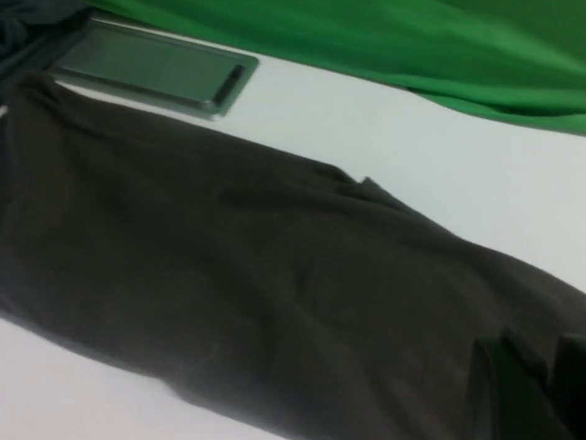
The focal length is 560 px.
Prompt: what depth is the surface at (x=492, y=16) at
Roughly is fine.
Response: 21 in.

Prompt: Which is further off, the surface at (x=141, y=398) or the surface at (x=322, y=33)?
Response: The surface at (x=322, y=33).

Prompt: How far is the surface at (x=266, y=153) from me, looking through this camera? Roughly is fine.
Response: 21 in.

